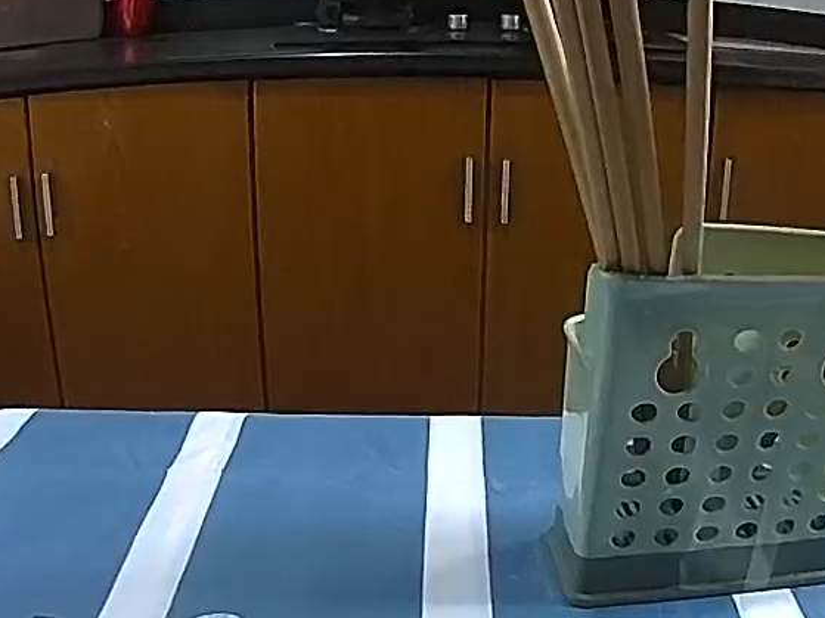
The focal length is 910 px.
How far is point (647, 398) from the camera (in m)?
0.33
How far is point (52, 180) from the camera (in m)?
1.37
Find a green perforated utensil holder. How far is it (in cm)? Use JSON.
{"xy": [726, 396], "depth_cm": 32.9}
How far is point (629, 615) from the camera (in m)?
0.36
